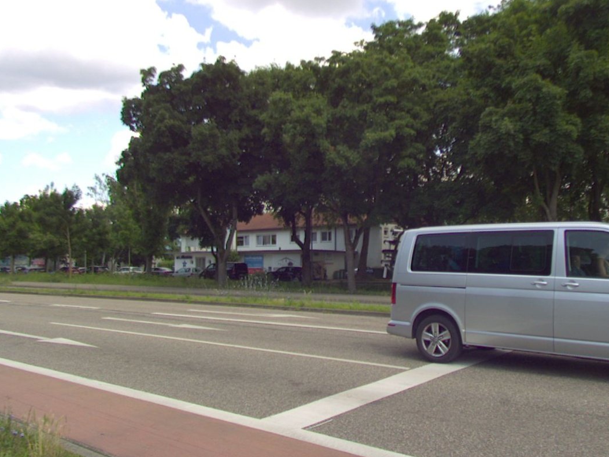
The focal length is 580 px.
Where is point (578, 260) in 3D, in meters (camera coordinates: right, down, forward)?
(3.34, 0.38, 6.98)

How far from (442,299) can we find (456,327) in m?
0.41

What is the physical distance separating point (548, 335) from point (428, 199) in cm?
2116

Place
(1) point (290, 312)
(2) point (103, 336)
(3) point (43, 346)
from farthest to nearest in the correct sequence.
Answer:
(1) point (290, 312) → (2) point (103, 336) → (3) point (43, 346)

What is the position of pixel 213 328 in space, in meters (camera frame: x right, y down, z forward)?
(-1.98, 2.13, 12.46)

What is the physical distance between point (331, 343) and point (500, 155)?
14.9 metres

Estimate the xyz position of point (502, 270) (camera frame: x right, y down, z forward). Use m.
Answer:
(2.71, 0.56, 7.83)

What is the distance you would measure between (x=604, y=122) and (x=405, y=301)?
15.9 meters

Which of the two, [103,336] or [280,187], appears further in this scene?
[280,187]

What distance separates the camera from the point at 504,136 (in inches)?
800

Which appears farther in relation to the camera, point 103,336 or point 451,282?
point 103,336

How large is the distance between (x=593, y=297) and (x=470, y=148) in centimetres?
1723

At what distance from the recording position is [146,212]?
5195 cm

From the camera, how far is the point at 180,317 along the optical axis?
15286 mm

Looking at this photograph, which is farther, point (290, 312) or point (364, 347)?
point (290, 312)

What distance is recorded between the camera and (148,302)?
21203 millimetres

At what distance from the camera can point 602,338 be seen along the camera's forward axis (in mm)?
6679

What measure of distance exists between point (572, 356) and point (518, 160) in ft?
50.6

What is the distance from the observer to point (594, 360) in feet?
22.1

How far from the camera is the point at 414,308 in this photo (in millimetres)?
8305

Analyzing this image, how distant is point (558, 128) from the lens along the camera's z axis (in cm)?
1995

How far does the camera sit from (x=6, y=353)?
9561 mm

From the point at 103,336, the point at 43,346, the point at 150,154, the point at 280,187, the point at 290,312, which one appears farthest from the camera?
the point at 150,154
